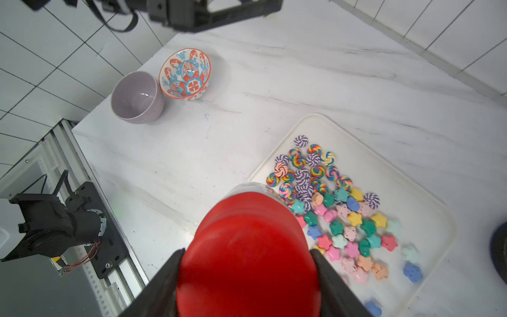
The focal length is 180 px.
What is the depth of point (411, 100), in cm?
35.2
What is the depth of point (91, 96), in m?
0.494
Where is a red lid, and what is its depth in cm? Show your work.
Pixel: (249, 270)
Edge pixels: (184, 254), (310, 254)
Size in the image = 310 - 184 = 126 px
Real size ~ 5.8 cm
Depth = focal length * real size / size in the image = 180 * 5.8 / 126 = 8.3 cm
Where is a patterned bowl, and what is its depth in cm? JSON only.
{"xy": [185, 71], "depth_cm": 43.7}
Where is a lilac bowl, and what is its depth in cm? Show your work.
Pixel: (136, 96)
Edge pixels: (134, 71), (138, 124)
Size in the image = sqrt((138 - 134)**2 + (124 - 71)**2) = 53 px
Real size ~ 11.9 cm
Depth = focal length * real size / size in the image = 180 * 11.9 / 53 = 40.4 cm
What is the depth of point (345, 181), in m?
0.332
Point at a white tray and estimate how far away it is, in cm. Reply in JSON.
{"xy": [409, 205], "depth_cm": 31.0}
